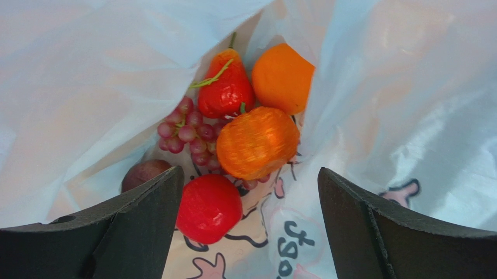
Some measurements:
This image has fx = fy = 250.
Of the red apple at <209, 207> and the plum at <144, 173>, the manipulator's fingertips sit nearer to the red apple.
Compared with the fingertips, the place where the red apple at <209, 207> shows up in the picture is lower.
